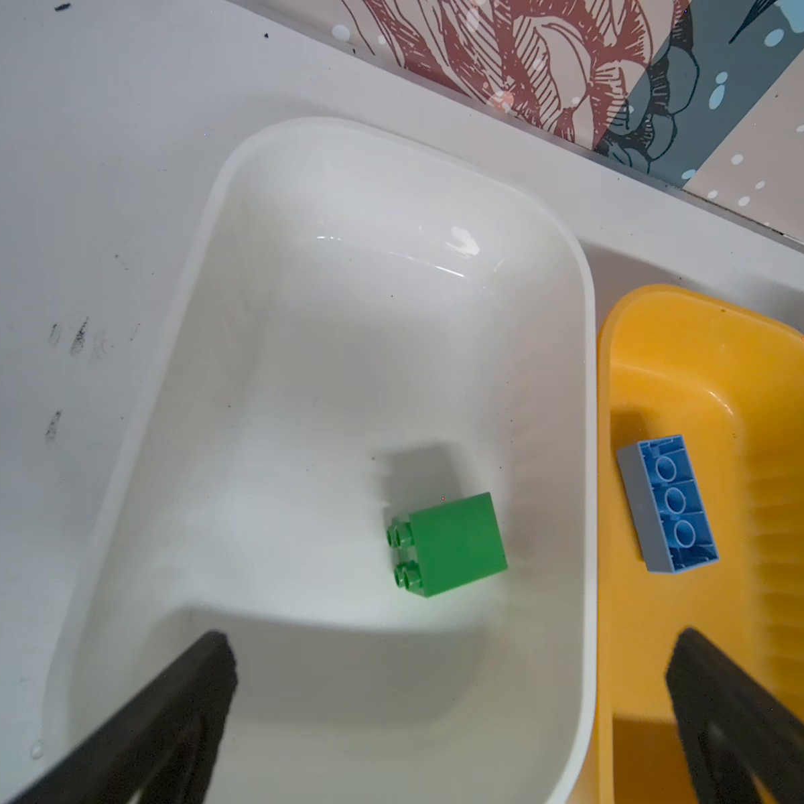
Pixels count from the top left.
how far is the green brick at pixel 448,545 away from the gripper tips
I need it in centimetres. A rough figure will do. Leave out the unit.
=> 9
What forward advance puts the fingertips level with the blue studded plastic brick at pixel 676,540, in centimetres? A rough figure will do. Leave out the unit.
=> 11
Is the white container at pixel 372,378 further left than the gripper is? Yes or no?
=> yes
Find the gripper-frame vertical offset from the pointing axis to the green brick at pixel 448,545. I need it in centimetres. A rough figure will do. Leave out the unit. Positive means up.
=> -5
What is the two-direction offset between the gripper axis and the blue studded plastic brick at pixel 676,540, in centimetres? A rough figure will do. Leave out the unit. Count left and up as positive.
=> -12, -8
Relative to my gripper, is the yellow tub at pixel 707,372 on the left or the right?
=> right
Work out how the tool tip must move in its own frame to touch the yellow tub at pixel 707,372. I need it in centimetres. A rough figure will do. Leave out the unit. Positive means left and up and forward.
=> -16, -3, 19
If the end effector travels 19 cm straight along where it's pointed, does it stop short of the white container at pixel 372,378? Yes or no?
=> no
